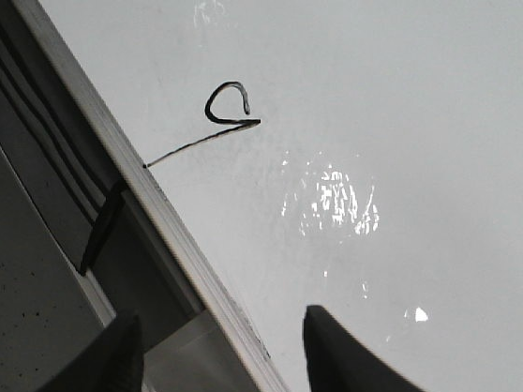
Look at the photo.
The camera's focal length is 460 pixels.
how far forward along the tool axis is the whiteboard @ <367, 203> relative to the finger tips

0.189 m

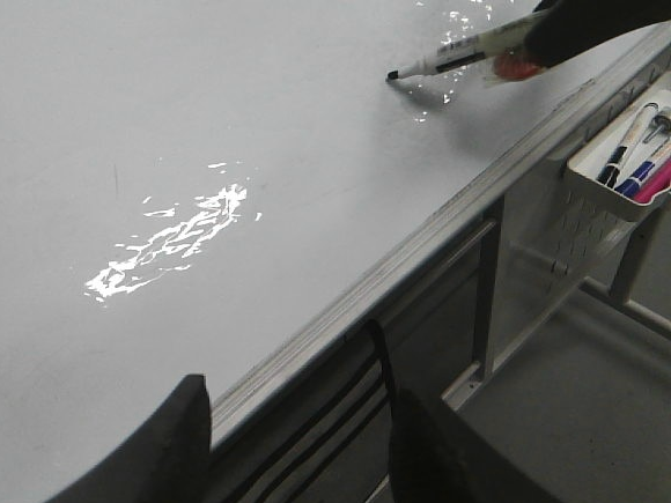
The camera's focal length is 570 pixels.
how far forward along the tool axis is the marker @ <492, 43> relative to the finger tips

0.229 m

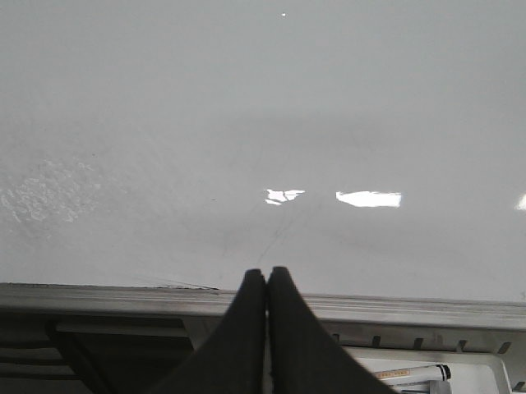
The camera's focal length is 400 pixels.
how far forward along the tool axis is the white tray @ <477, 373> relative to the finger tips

0.206 m

